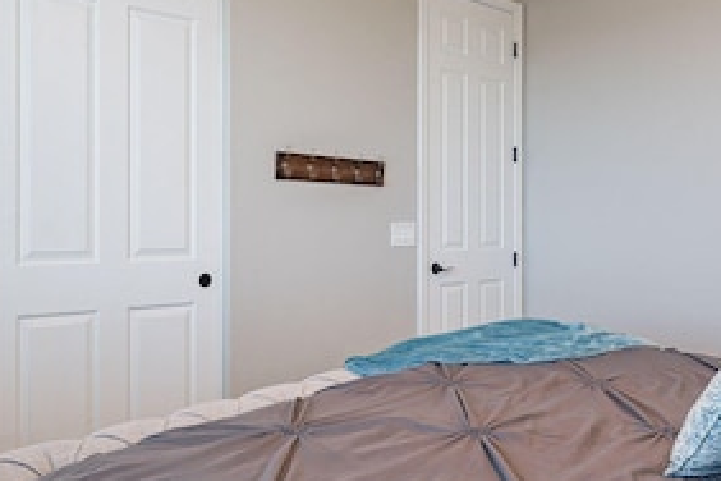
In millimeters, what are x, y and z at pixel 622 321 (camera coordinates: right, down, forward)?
(1412, 433, 3860)

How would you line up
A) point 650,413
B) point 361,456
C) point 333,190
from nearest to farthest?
point 361,456 < point 650,413 < point 333,190

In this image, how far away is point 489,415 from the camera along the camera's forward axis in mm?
1620

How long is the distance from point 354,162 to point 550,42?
60.0 inches

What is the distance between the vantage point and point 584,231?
403 cm

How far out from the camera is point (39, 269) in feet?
8.72

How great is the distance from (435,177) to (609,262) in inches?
41.5

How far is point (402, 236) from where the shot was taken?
378 centimetres

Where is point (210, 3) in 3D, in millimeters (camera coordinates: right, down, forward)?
(-622, -991, 3079)

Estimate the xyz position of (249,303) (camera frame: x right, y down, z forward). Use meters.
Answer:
(-0.48, 0.27, 3.20)

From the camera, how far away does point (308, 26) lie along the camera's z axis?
3.39m

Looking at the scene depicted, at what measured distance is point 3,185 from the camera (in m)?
2.58

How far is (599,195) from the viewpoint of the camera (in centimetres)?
397

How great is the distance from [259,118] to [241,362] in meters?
1.06

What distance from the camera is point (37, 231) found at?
266cm

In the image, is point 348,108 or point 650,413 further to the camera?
point 348,108

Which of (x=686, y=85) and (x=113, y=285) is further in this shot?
(x=686, y=85)

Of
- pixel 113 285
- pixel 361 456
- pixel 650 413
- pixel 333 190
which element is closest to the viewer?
pixel 361 456

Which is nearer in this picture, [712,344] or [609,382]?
[609,382]

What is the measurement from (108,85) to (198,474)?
6.48 ft

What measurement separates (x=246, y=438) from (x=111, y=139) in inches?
68.7

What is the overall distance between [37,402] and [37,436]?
0.12 m

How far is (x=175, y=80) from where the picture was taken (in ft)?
9.80
